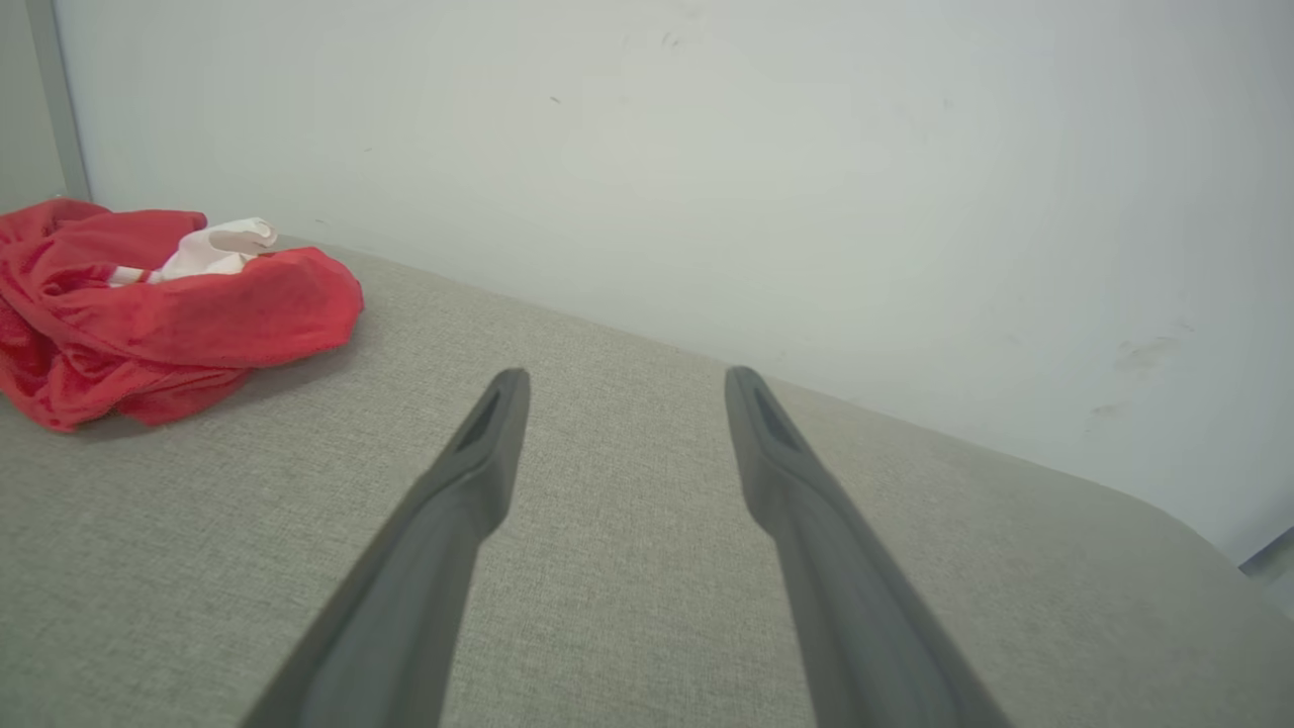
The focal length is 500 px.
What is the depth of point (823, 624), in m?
0.060
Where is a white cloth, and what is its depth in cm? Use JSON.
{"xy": [217, 249], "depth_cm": 28.8}
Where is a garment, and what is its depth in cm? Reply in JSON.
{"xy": [142, 350], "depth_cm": 21.1}
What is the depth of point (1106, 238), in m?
0.577
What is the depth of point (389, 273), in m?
0.452
